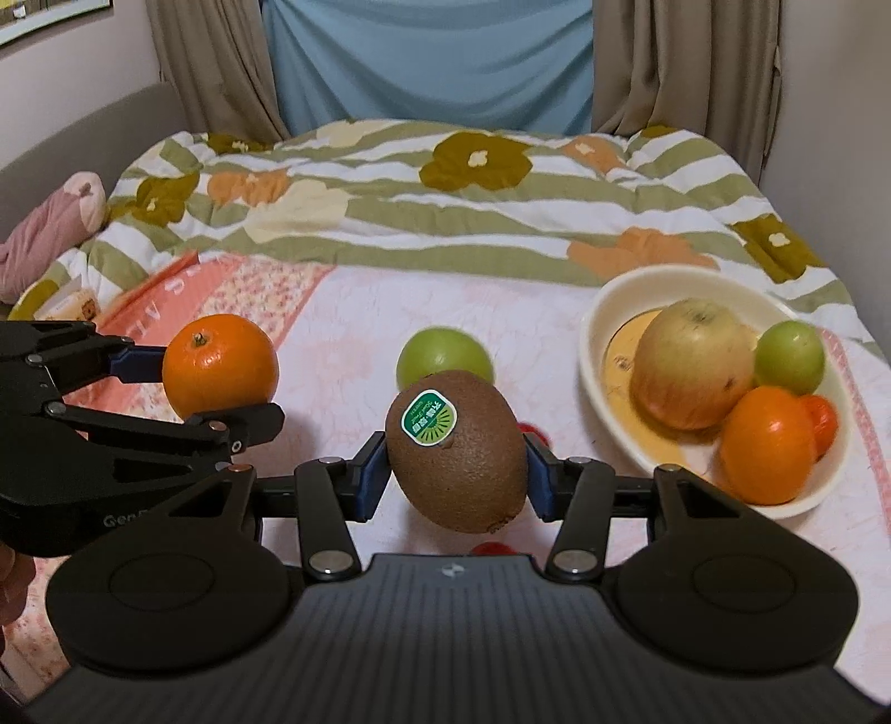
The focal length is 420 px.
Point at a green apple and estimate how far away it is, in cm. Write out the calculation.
Pixel: (446, 348)
Edge pixels: (397, 360), (488, 353)
Apparent size = √((488 − 397)² + (360 − 353)²) = 91 px
Real size ≈ 4.8 cm
Depth = focal length × real size ÷ apparent size = 420 × 4.8 ÷ 91 = 22.2 cm
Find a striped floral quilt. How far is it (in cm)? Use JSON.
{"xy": [446, 195], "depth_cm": 81.9}
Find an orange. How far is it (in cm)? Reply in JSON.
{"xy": [769, 446], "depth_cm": 14.9}
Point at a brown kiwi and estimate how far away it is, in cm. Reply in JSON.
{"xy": [460, 451], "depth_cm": 11.7}
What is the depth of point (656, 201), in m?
0.723
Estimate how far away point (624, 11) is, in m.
0.793
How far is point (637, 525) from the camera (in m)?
0.179
